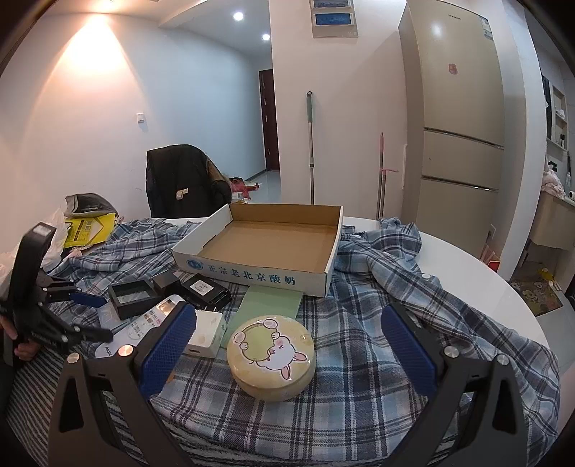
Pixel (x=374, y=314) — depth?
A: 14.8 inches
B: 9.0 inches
B
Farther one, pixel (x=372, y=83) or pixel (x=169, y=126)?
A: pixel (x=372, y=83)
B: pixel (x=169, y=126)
B
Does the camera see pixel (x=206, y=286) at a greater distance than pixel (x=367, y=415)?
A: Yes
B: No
A
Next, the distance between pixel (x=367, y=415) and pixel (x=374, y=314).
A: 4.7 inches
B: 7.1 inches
A
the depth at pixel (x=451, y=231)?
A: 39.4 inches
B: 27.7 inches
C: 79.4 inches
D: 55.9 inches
A
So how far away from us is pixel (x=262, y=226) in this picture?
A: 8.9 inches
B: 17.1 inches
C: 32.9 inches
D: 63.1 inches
B
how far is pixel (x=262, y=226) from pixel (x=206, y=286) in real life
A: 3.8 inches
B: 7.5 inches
B
